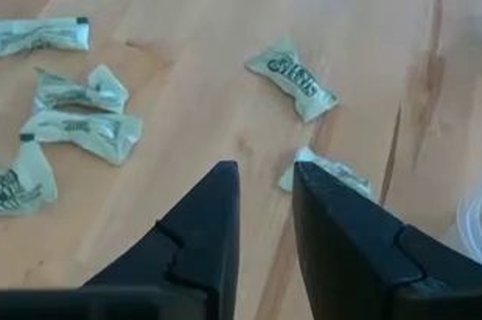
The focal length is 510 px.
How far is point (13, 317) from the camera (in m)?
0.033
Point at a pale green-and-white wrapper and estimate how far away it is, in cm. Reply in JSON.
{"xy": [8, 36], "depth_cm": 28.2}
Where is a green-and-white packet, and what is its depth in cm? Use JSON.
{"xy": [101, 95], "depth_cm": 26.4}
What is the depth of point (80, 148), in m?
0.260
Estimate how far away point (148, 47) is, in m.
0.299
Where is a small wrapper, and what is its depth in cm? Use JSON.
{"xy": [104, 134], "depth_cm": 25.6}
